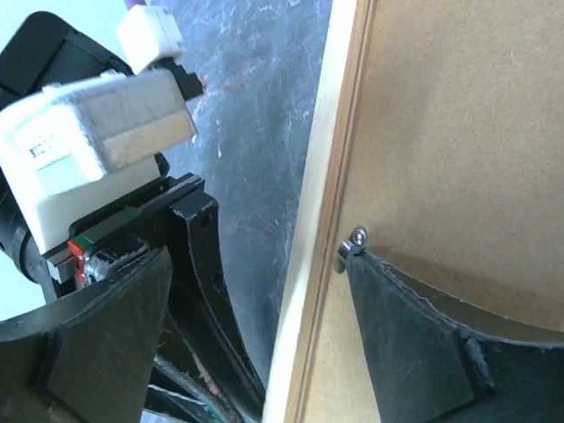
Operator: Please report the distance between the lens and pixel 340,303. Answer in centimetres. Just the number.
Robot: 17
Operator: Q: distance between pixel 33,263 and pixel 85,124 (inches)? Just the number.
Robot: 4
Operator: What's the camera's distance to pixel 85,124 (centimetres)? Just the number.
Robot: 10
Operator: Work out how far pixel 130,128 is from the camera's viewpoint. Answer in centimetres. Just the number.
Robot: 11
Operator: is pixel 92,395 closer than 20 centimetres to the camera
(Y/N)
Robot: Y.
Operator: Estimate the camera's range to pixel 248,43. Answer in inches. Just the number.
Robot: 10
